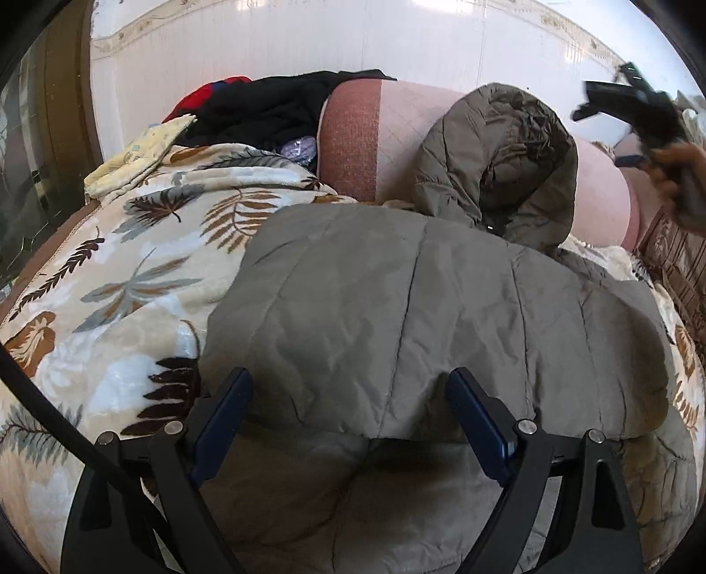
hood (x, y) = (498, 163)
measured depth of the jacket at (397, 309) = 0.143 m
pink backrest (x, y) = (397, 133)
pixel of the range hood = Range hood not visible
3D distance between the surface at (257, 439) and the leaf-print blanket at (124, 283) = 0.263 m
